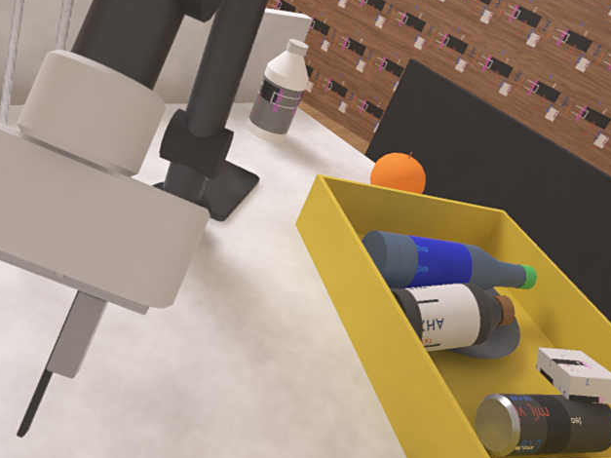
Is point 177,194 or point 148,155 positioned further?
point 148,155

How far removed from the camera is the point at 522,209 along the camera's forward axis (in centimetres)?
125.3

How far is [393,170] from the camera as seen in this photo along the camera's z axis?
871 mm

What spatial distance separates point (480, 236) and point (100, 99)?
695 mm

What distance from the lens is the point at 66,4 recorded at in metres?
0.460

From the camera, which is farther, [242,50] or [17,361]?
[242,50]

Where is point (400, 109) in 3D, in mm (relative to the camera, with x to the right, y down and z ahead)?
(218, -275, 1400)

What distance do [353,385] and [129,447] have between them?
0.705 feet

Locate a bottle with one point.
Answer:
(440, 263)

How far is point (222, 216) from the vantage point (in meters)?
0.698

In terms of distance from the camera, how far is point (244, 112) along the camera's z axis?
39.61 inches

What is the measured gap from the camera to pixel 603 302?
1180mm

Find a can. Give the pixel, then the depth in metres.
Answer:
[543,425], 0.529 metres

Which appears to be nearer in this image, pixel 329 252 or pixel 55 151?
pixel 55 151

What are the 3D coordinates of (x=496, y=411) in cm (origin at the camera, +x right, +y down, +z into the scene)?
(16.8, 16.1, 53.5)

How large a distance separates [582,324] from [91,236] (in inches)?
24.30

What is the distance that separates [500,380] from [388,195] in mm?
261

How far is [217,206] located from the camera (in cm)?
71.2

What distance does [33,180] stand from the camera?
273 mm
